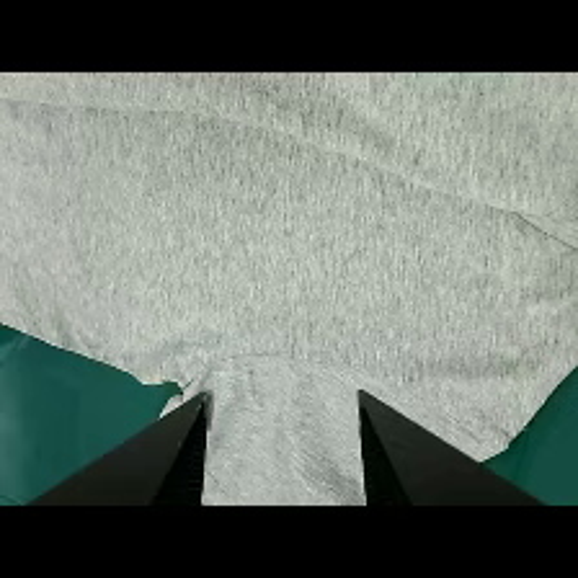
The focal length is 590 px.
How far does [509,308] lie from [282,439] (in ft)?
0.55

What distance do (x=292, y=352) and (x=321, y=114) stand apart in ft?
0.45

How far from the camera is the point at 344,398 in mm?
359

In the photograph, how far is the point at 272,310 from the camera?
347 millimetres

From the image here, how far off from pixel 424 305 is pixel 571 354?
75mm

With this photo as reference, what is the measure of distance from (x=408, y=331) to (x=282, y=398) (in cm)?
10.0

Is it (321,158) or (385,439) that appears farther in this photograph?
(321,158)

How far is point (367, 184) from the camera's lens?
0.29 meters

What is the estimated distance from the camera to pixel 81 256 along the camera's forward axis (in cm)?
39.2

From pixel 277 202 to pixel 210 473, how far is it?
0.21 meters

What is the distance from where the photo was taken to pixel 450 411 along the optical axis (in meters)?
0.33

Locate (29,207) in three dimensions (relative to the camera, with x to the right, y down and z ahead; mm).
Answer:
(-147, -76, 394)

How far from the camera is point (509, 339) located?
0.30m

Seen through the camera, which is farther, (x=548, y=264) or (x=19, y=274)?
(x=19, y=274)

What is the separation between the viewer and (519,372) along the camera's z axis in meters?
0.31

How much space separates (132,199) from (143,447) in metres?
0.26

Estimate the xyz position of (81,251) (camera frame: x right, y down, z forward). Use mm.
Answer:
(-112, -46, 390)

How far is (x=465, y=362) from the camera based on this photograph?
1.025 feet

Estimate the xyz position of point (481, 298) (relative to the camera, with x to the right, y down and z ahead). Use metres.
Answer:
(0.115, -0.012, 0.296)

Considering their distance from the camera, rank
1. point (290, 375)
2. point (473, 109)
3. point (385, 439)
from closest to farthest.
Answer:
point (385, 439)
point (473, 109)
point (290, 375)

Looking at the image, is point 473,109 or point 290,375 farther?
point 290,375

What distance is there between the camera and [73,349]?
431 millimetres

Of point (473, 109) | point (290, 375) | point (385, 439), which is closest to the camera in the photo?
point (385, 439)
